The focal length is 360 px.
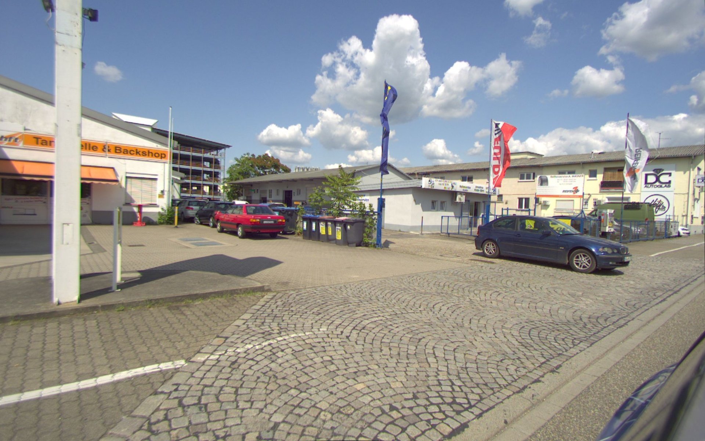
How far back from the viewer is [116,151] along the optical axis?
1873 centimetres

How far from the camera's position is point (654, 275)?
9.60 m

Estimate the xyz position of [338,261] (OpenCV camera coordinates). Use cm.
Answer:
(-24, 118, 981)

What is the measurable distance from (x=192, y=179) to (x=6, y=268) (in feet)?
239

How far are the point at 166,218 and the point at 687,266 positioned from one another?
2257cm

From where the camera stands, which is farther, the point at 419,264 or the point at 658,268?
the point at 658,268

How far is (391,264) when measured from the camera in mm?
9690

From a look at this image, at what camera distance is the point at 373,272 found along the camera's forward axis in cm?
829

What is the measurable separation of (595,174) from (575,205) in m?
3.82

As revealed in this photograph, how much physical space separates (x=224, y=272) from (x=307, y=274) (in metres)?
1.71

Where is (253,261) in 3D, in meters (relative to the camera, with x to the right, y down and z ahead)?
(-2.39, 1.12, 9.28)

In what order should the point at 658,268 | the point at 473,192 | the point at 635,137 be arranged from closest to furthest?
the point at 658,268 < the point at 635,137 < the point at 473,192

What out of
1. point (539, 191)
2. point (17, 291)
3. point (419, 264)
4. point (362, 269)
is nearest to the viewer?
point (17, 291)

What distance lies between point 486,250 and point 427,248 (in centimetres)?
267

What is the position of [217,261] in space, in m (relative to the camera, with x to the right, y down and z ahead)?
(-3.30, 1.09, 9.21)

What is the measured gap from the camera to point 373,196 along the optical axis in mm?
25088

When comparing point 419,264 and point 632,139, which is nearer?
point 419,264

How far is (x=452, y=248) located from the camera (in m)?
14.5

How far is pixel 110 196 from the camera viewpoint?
18.7m

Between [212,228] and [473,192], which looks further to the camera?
[473,192]

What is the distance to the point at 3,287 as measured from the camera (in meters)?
5.22

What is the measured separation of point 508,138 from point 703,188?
105 feet

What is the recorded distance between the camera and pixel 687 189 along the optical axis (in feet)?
111
